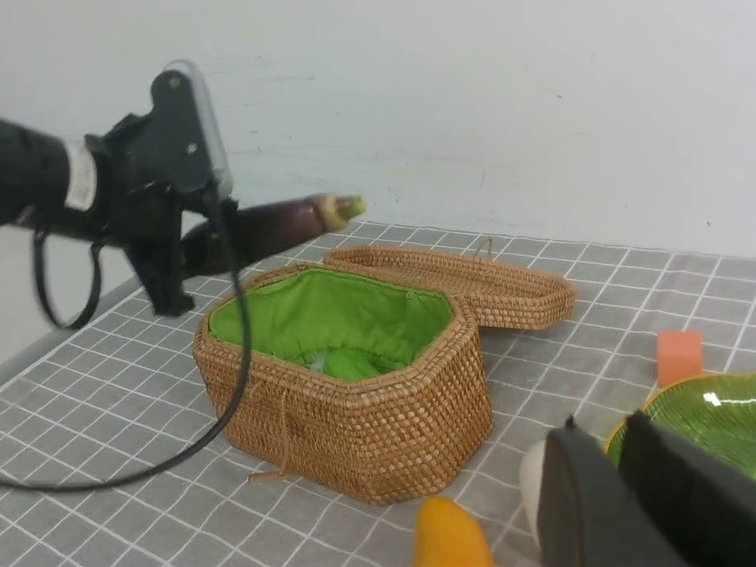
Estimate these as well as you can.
- width check, the basket seen at column 379, row 433 vs 4 in: is it wider
[A] Yes
[B] No
- [A]
- Find the depth of the basket seen at column 379, row 433.
[A] 22.3 in
[B] 46.6 in
- [A]
